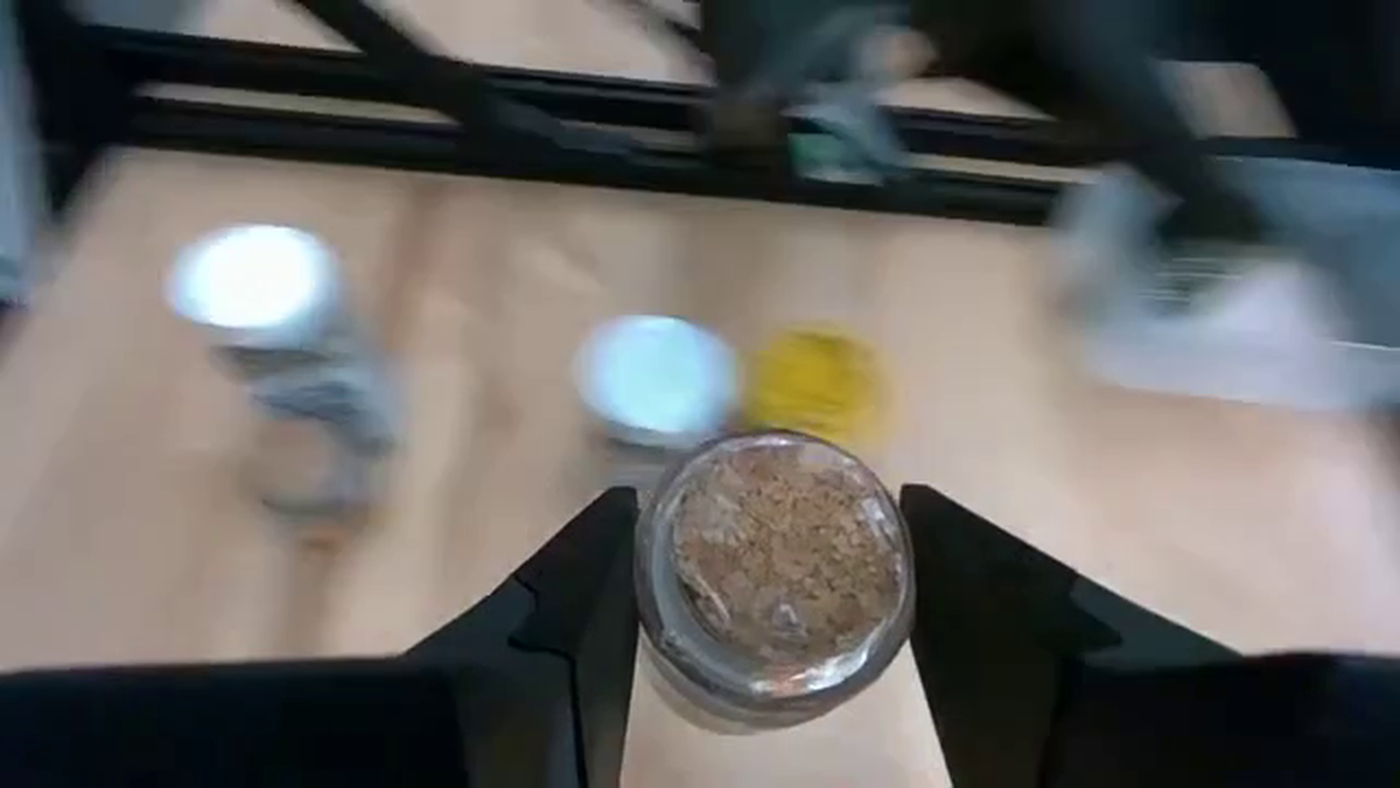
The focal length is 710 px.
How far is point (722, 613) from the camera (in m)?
0.09
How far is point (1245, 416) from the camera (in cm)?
37.8
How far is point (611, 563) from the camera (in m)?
0.08
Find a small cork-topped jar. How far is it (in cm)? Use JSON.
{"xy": [775, 557], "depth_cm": 8.7}
